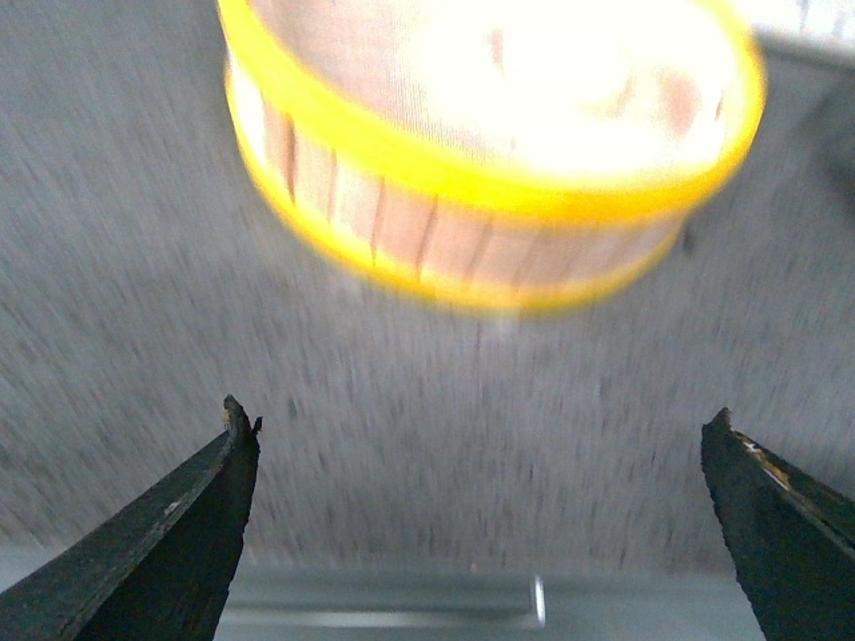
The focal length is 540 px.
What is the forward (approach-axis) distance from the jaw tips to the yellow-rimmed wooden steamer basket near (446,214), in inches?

roughly 3.1 inches

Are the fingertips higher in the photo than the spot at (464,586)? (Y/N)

Y

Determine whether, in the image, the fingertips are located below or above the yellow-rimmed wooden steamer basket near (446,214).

below

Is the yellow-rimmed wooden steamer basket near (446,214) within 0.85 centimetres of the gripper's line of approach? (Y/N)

N

